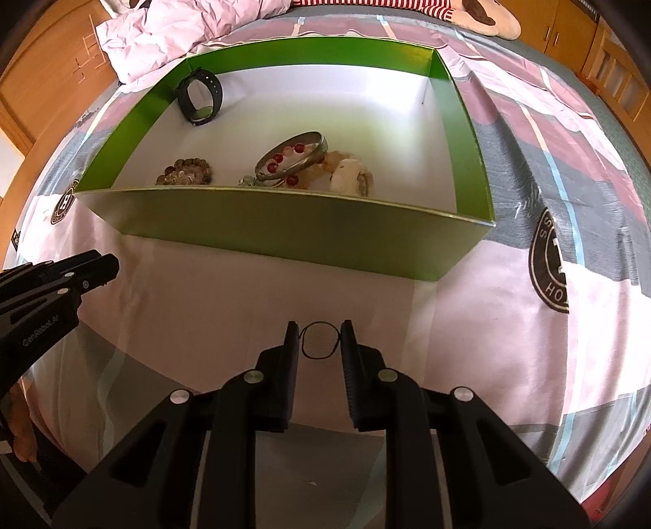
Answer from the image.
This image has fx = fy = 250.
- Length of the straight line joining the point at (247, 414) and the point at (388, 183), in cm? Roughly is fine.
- About 17 cm
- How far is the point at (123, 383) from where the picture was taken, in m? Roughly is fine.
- About 0.13 m
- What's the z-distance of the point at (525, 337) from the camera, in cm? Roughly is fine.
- About 13 cm
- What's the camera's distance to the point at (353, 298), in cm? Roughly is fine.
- About 15 cm
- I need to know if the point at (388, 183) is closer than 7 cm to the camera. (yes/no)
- No
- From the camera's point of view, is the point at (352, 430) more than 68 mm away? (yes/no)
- Yes
